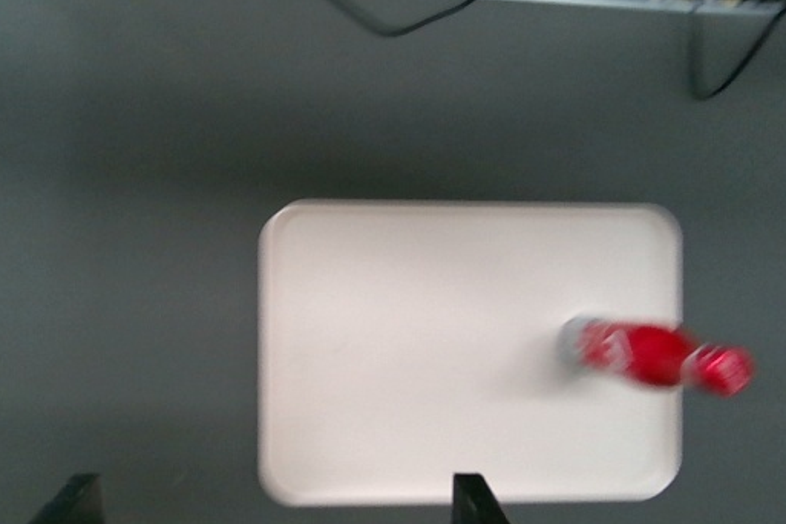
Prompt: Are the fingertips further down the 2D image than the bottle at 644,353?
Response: yes

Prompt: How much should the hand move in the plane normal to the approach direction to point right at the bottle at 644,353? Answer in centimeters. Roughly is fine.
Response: 26 to the right / 4 down

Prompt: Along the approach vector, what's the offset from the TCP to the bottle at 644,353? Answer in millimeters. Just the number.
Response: 282

